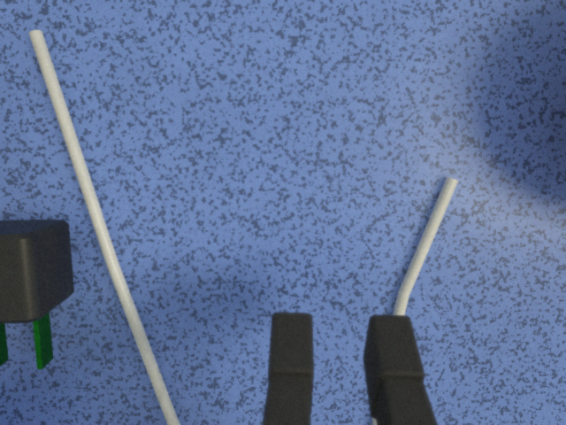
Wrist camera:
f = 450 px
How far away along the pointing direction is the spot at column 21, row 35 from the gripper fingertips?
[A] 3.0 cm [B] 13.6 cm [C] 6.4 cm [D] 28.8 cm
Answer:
C
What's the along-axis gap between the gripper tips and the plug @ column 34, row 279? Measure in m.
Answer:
0.015 m.
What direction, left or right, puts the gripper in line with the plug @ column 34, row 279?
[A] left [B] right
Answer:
A
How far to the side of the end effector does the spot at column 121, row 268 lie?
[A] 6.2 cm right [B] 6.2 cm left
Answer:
B
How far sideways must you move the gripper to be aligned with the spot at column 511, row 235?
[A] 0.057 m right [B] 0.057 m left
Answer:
A
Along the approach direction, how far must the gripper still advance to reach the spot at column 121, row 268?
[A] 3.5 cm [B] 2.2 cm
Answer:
A
